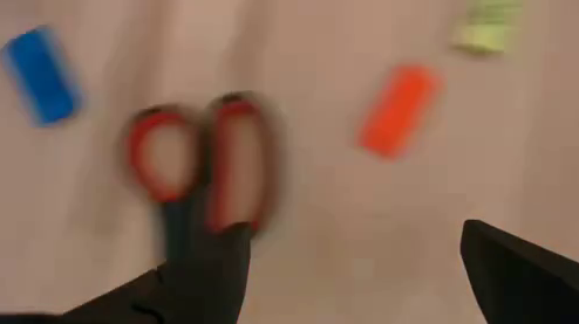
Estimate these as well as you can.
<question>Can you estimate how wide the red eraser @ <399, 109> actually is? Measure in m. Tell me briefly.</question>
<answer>To grasp the red eraser @ <399, 109>, the gripper must open about 0.024 m.</answer>
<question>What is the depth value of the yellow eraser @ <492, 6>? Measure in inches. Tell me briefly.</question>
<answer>The camera is separated from the yellow eraser @ <492, 6> by 7.5 in.</answer>
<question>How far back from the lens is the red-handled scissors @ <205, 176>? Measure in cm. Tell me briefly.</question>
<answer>In camera coordinates, the red-handled scissors @ <205, 176> has a depth of 18.6 cm.</answer>
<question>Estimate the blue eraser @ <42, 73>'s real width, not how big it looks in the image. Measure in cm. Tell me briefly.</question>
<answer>The true width of the blue eraser @ <42, 73> is 2.4 cm.</answer>
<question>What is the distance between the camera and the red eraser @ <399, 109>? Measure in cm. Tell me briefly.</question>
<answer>The camera sees the red eraser @ <399, 109> at a depth of 18.7 cm.</answer>
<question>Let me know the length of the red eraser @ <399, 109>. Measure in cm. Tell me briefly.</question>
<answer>The estimated length of the red eraser @ <399, 109> is 5.0 cm.</answer>
